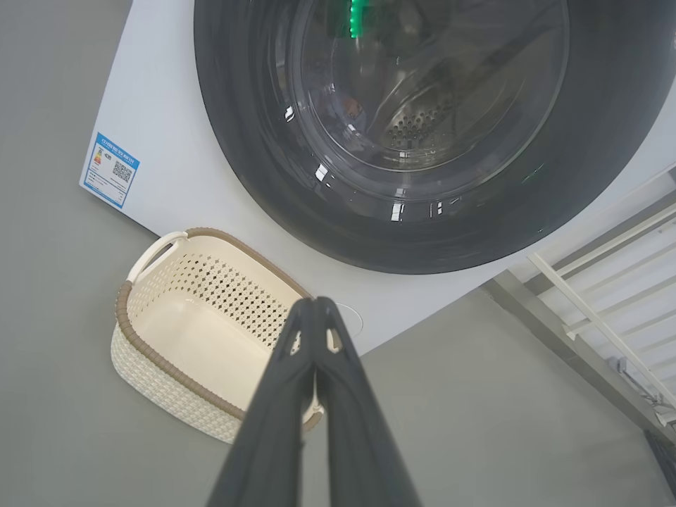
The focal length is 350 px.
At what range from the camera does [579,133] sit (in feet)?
1.174

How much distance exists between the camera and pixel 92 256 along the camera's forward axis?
0.478 metres

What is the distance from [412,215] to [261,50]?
26.4 centimetres

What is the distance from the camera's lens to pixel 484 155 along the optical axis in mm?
417

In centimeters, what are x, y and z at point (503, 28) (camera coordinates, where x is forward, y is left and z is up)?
(34.2, -17.0, 23.0)

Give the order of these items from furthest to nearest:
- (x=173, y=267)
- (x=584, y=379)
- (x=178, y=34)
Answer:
(x=584, y=379) > (x=173, y=267) > (x=178, y=34)

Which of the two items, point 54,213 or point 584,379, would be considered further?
point 584,379

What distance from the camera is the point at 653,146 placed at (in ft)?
1.257

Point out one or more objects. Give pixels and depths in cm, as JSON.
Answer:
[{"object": "white barred railing", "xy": [648, 232], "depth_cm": 119.3}]

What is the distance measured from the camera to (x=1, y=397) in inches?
12.68

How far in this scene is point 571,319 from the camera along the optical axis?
1.453 m

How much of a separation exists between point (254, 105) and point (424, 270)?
299 millimetres

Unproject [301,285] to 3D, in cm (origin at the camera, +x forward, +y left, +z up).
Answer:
(58.1, 6.2, -5.5)

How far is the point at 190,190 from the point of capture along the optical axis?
0.490 meters

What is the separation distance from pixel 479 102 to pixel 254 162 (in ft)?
0.898

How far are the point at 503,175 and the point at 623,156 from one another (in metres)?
0.113

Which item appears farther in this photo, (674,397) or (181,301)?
(674,397)

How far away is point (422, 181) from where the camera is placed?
1.475 ft
